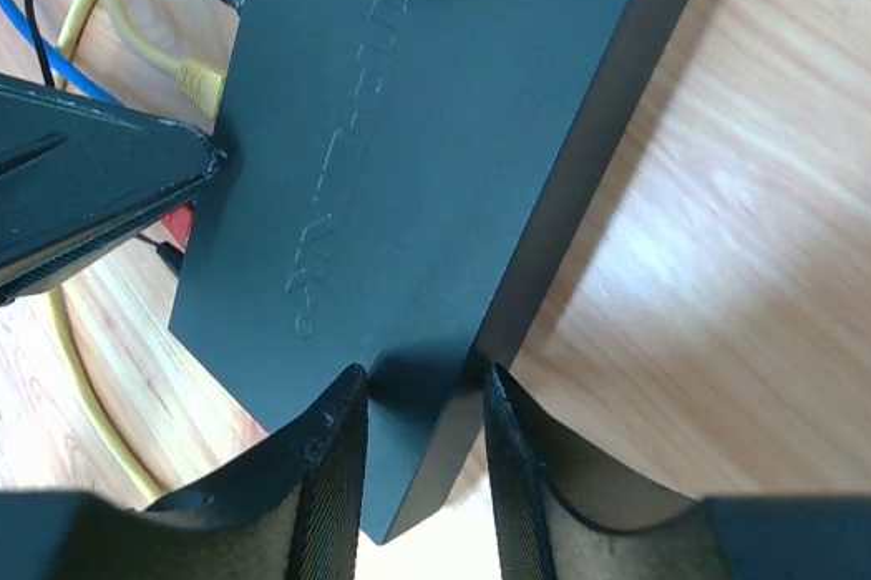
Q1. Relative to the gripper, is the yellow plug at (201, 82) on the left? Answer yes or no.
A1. Yes.

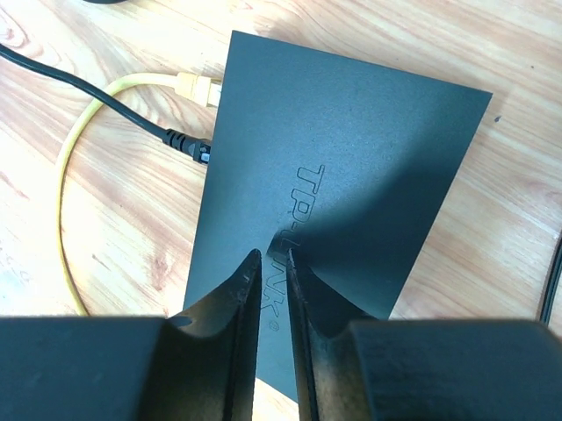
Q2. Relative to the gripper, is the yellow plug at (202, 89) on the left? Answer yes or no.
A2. Yes.

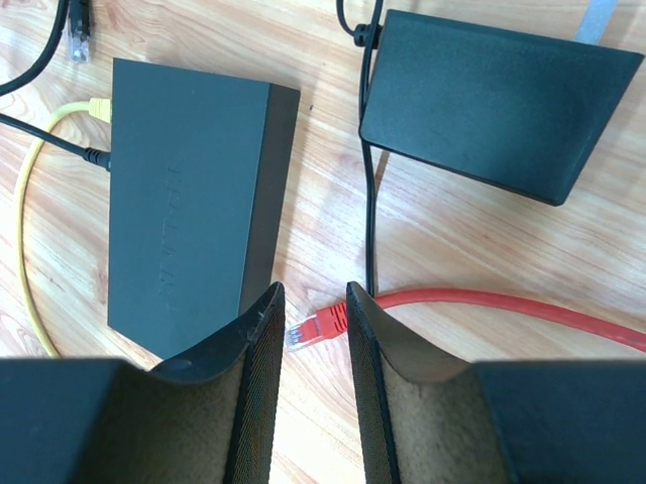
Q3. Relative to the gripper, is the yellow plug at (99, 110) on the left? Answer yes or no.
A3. Yes.

